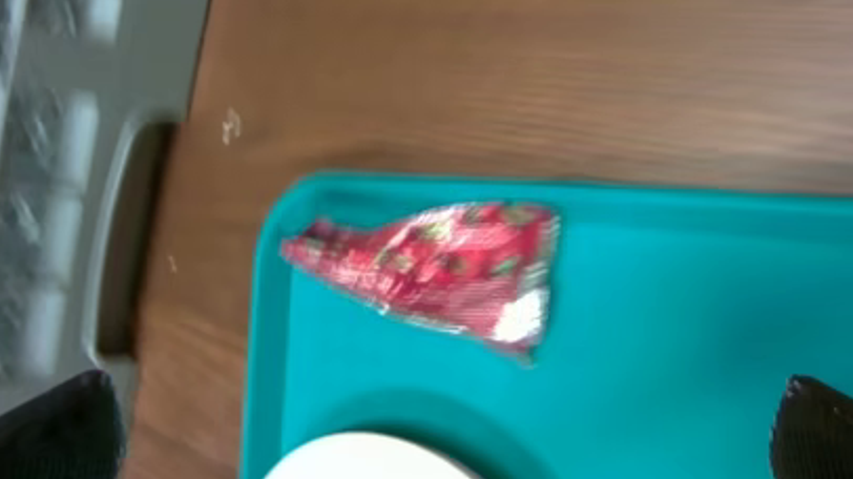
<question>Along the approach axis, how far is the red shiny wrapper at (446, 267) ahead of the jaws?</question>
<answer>17.7 cm ahead.</answer>
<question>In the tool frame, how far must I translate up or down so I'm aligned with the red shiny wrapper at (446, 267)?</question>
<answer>Move the gripper 9.3 cm down.</answer>
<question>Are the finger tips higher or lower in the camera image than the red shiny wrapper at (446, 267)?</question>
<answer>In the camera image, the finger tips appear lower than the red shiny wrapper at (446, 267).</answer>
